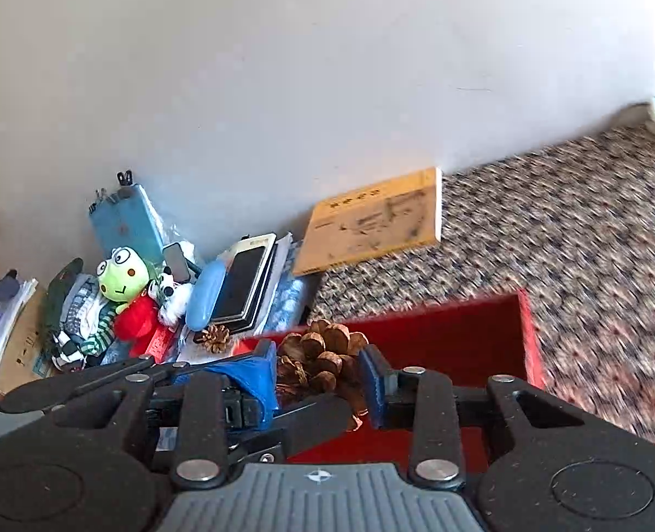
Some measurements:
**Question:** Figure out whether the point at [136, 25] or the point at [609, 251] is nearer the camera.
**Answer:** The point at [609, 251] is closest.

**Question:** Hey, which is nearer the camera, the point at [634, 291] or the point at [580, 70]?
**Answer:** The closer one is the point at [634, 291].

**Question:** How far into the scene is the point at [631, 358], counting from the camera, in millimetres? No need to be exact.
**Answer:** Roughly 295 mm from the viewpoint.

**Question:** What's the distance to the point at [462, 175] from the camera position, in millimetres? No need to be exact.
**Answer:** The point at [462, 175] sits about 639 mm away.

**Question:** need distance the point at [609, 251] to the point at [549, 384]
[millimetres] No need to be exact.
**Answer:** The distance is about 176 mm.

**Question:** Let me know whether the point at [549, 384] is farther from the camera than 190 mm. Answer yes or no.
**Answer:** Yes

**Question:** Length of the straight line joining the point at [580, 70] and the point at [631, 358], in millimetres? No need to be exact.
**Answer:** They're about 440 mm apart.

